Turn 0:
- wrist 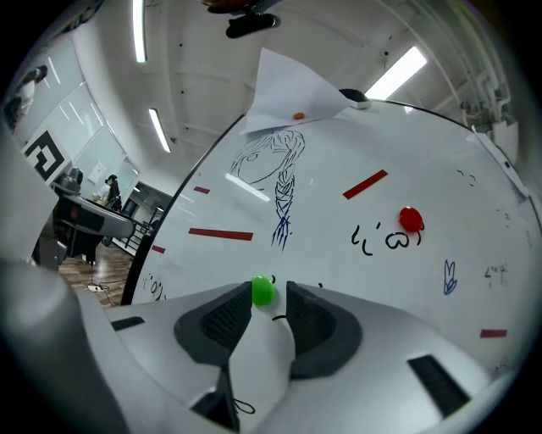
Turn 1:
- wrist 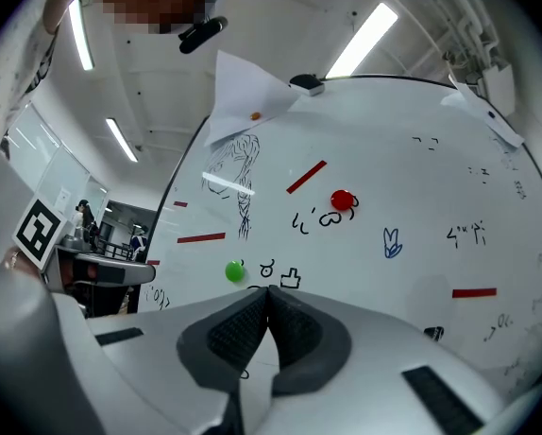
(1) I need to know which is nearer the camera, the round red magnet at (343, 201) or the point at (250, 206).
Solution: round red magnet at (343, 201)
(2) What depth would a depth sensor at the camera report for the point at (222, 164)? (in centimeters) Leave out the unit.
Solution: 31.2
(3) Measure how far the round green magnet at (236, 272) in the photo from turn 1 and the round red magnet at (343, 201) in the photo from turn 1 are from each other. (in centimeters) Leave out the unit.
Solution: 17.6
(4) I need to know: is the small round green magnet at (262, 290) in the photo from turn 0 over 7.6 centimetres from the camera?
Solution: Yes
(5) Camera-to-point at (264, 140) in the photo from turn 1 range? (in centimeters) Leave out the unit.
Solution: 29.3
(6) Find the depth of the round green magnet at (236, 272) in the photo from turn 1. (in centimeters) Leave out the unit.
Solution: 19.1
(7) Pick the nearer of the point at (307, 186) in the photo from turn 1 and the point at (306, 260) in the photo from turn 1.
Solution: point at (306, 260) in the photo from turn 1
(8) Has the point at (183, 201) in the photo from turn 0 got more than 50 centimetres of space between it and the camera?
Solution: No
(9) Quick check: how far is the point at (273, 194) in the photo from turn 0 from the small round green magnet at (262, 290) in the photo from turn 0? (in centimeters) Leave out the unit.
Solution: 12.3
